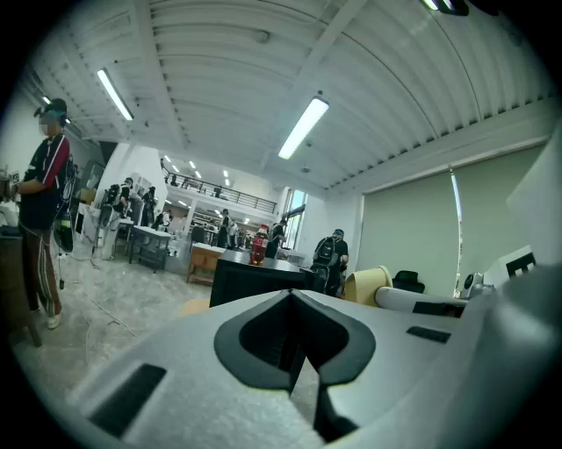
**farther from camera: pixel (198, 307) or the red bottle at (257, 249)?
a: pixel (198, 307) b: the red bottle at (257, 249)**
a: pixel (198, 307)

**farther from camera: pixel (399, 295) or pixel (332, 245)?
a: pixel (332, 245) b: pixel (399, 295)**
a: pixel (332, 245)

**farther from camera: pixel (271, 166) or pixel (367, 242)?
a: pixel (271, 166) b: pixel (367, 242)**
a: pixel (271, 166)

